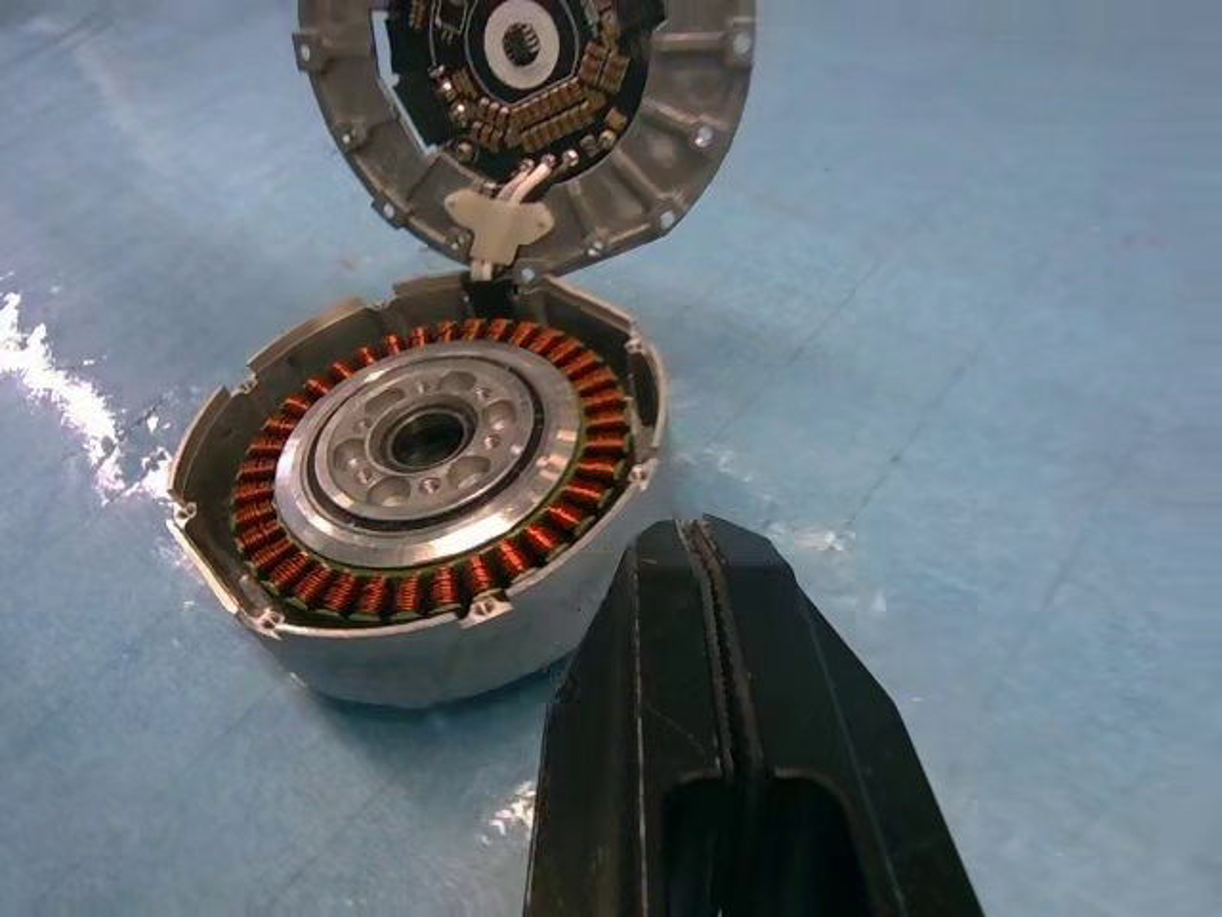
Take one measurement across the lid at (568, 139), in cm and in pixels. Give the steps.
Actual size ~ 9.0 cm
Edge pixels: (333, 139), (734, 139)
Size in pixels = 734 - 333 = 401 px
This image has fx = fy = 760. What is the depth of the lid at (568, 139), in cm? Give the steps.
Depth = focal length * actual size / size in pixels = 760 * 9.0 / 401 = 17.1 cm
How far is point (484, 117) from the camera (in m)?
0.167
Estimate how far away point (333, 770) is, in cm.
14.2
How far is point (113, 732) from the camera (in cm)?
15.4
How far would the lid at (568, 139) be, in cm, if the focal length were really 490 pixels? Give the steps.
Depth = focal length * actual size / size in pixels = 490 * 9.0 / 401 = 11.0 cm
